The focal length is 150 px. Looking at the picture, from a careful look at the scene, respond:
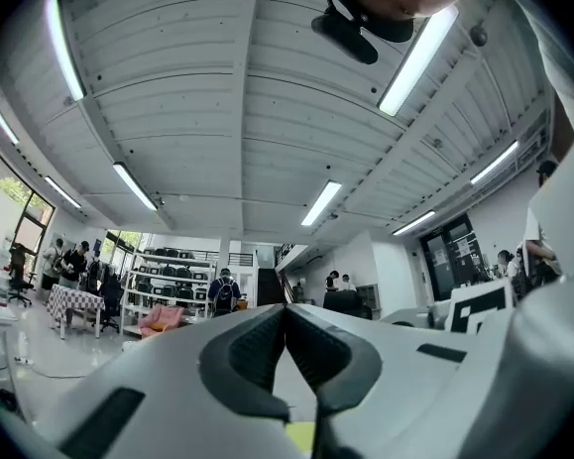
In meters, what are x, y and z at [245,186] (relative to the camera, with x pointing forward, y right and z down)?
(2.410, -0.693, -0.717)

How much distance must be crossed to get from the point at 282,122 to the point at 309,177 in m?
0.981

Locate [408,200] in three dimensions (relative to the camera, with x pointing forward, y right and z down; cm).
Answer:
(277.3, 268.2, -64.0)

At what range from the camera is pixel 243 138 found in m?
1.617

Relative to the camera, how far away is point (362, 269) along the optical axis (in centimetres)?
375.2

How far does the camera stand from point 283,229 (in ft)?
12.753

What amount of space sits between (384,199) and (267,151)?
8.104ft

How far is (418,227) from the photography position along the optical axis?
3910 mm

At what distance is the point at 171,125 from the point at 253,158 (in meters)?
1.127

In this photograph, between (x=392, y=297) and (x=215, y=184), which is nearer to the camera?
(x=215, y=184)

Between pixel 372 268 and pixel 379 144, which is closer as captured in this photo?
pixel 379 144

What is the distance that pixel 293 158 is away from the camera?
193.1 cm

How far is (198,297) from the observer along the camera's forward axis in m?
2.581

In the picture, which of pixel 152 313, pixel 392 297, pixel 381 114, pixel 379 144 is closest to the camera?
pixel 381 114

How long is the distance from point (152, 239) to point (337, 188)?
772.4 cm

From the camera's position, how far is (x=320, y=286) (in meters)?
5.284

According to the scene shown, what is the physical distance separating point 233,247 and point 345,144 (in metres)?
6.068

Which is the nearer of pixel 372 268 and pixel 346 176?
pixel 346 176

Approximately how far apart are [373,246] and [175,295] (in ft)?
15.315

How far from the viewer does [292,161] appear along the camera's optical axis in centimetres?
197.2

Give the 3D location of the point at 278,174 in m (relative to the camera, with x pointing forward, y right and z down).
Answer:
(2.200, -0.133, -0.828)

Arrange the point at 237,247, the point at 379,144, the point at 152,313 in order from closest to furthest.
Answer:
the point at 379,144
the point at 152,313
the point at 237,247

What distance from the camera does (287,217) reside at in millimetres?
3347
